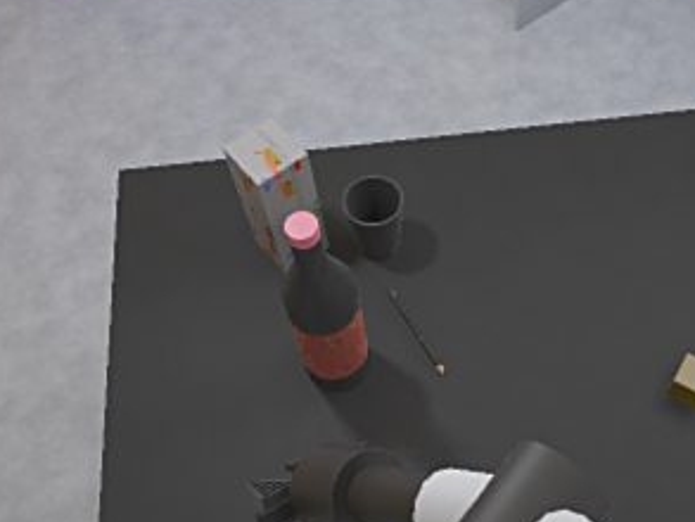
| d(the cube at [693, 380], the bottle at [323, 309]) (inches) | 17.2 |
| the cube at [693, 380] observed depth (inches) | 38.9 |
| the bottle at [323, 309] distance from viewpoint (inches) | 35.9 |
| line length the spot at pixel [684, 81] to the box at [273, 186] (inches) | 57.7 |
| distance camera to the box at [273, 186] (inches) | 40.2 |
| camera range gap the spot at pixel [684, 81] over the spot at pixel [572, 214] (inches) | 37.3 |
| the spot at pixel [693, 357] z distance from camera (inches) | 39.5 |
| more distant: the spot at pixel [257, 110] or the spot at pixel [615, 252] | spot at pixel [257, 110] |
